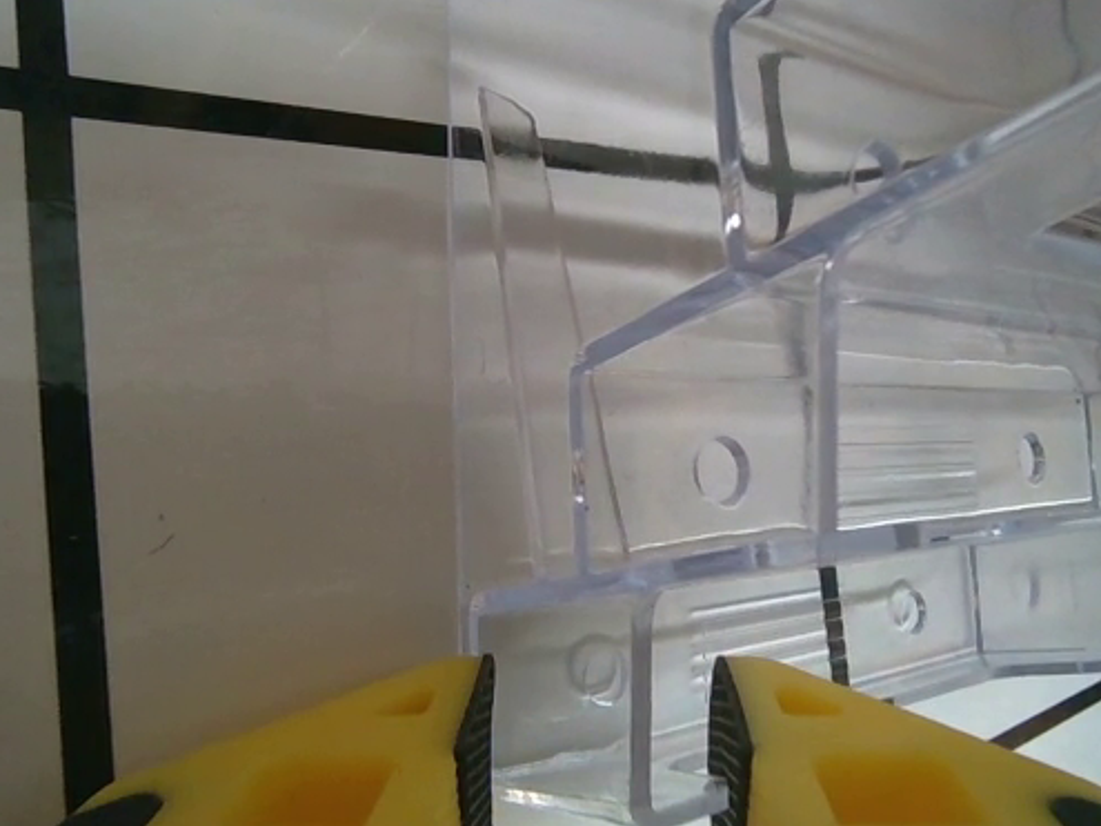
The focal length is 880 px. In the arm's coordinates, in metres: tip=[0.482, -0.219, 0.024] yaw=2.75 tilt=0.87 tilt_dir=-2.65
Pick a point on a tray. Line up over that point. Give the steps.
Tray: at (661, 733)
Where the gripper would land: (538, 685)
Offset right in the picture ≈ 0.018 m
Offset up in the picture ≈ -0.008 m
Picture right, in the arm's axes = (cos(yaw), sin(yaw)) = (cos(2.75), sin(2.75)) = (-0.924, 0.382)
Picture up, in the arm's axes = (-sin(yaw), cos(yaw)) = (-0.382, -0.924)
Move = offset right × picture right + offset up × picture up = 0.018 × (-0.924, 0.382) + (-0.008) × (-0.382, -0.924) = (-0.014, 0.014) m
New position = tip + move = (0.482, -0.219) + (-0.014, 0.014) = (0.468, -0.205) m
Distance to move = √((-0.014)² + 0.014²) = 0.01980 m
Lined up before moving (within 0.02 m)? 0.01980 < 0.02, so yes
